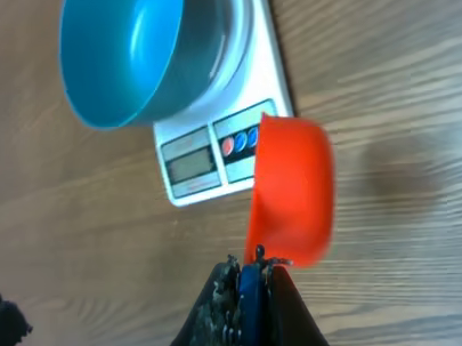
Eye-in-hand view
Taking its longest dimension, the orange-red scoop measures about 5.3 centimeters.
To grasp the orange-red scoop, the gripper must open about 2.9 centimeters.
The camera's distance to the orange-red scoop comes out to 12.8 centimeters.
